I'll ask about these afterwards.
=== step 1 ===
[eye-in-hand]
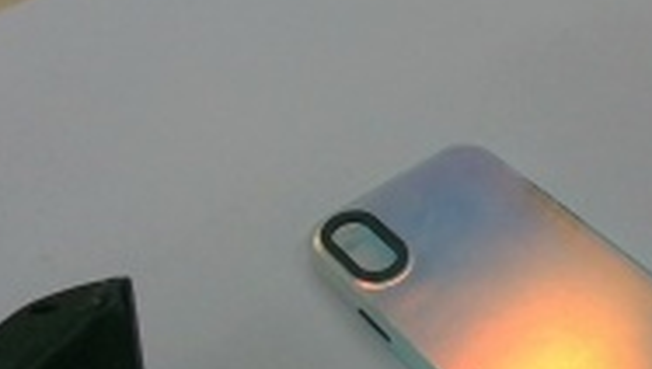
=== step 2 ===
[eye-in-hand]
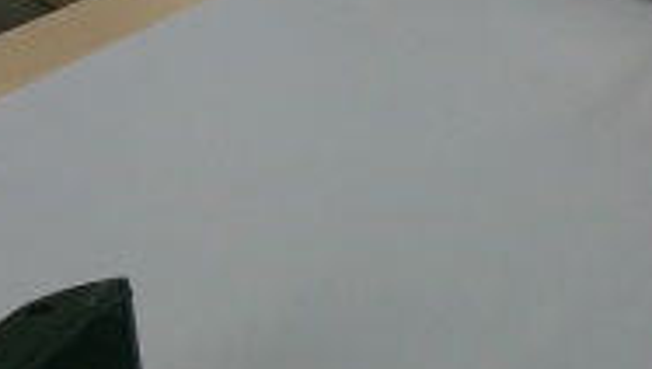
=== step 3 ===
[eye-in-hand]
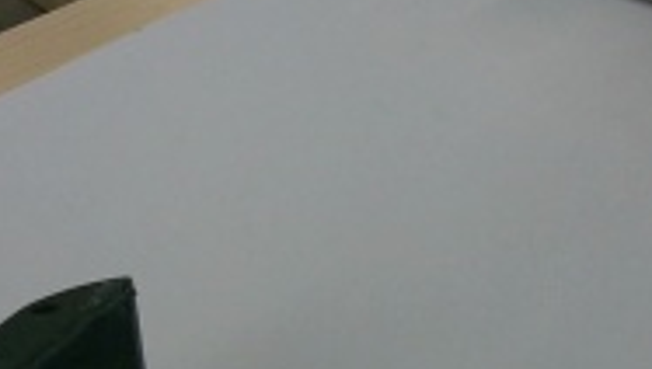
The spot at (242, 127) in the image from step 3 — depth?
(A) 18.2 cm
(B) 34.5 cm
(B)

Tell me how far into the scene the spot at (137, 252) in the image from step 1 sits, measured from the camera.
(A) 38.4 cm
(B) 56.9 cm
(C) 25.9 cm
(C)

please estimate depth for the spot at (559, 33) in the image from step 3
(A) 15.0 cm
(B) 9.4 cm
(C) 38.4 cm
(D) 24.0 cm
(C)

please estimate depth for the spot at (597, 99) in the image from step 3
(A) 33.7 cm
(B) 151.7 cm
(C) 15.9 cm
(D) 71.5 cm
(A)

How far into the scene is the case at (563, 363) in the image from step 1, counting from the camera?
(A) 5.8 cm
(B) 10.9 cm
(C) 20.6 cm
(C)

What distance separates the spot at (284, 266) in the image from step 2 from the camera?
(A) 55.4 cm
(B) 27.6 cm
(B)

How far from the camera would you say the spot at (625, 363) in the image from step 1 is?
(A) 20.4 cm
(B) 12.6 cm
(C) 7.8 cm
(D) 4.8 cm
(A)

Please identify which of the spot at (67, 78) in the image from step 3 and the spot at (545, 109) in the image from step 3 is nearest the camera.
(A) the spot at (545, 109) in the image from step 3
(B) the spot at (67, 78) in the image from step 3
(A)

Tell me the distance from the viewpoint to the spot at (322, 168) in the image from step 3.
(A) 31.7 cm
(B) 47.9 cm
(A)

